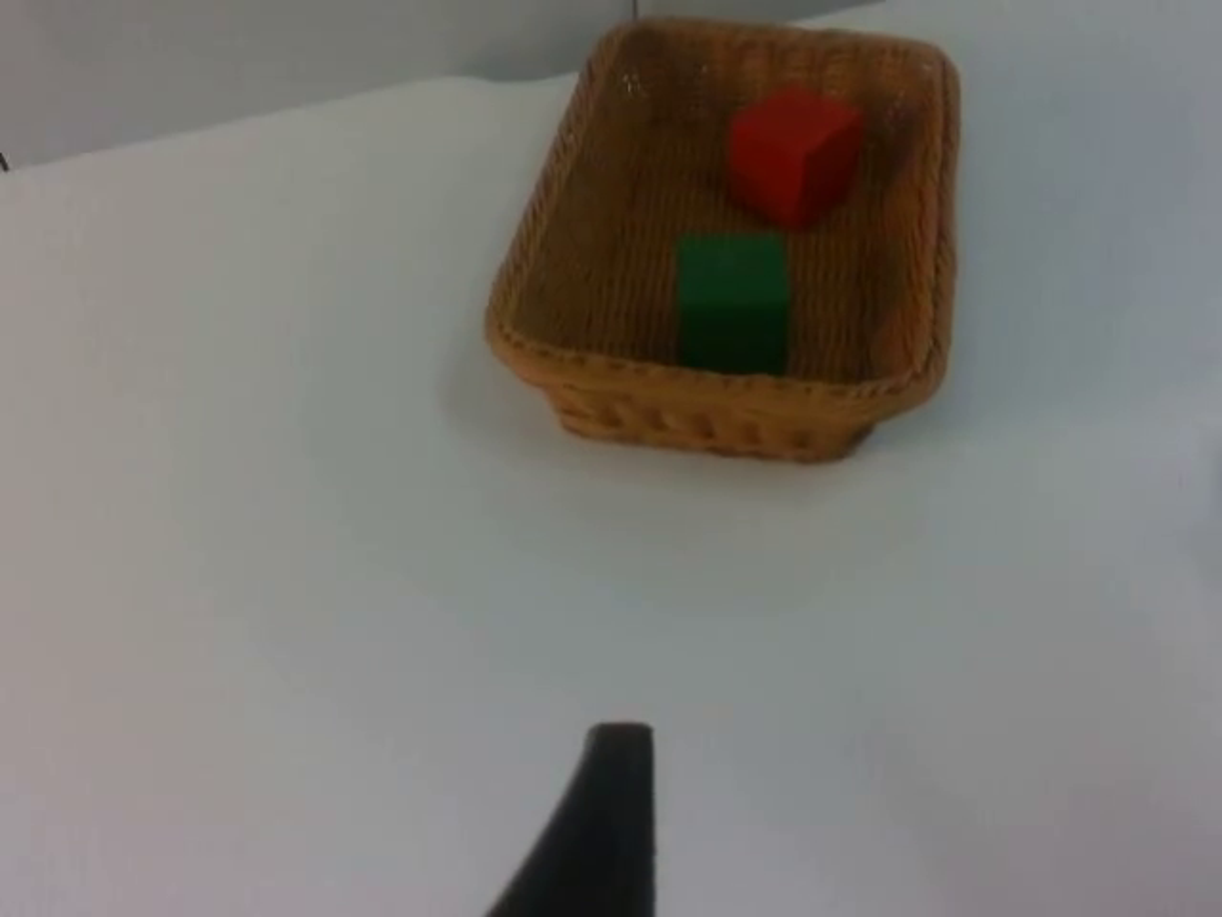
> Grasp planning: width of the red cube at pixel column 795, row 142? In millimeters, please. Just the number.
72
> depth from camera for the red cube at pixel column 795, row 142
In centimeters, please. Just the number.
58.6
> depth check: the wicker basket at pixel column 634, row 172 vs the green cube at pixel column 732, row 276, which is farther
wicker basket
